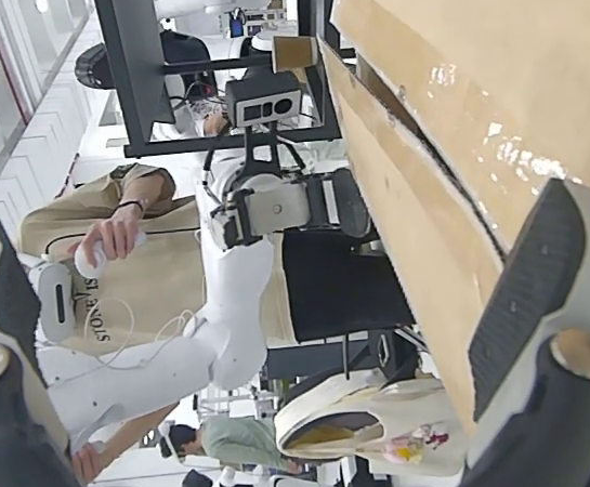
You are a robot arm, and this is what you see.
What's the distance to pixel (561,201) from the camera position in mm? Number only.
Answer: 94
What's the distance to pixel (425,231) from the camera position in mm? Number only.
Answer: 214
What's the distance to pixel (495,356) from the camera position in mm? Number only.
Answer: 91
